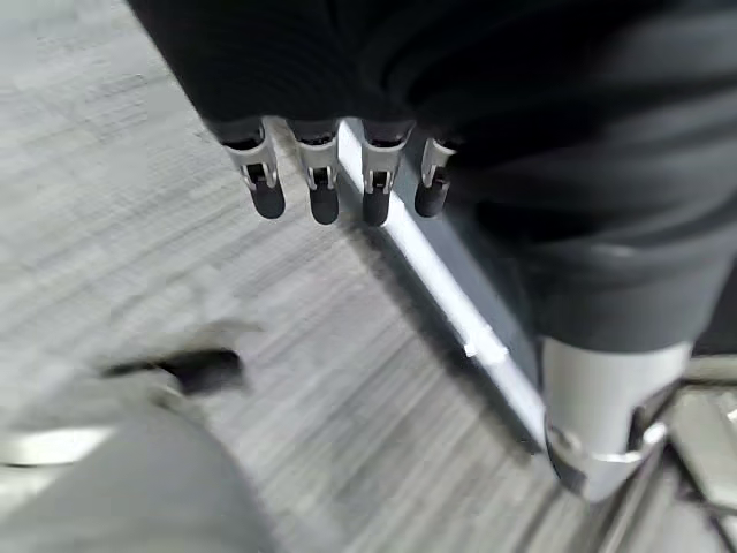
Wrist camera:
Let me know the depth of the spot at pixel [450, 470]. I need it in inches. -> 28.2 inches
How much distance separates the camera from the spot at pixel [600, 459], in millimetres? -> 88 millimetres
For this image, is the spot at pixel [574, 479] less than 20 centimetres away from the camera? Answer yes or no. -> Yes
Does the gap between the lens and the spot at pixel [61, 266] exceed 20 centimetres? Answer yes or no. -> Yes
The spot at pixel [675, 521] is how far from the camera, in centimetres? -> 98.0 centimetres
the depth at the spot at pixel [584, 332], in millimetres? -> 63 millimetres
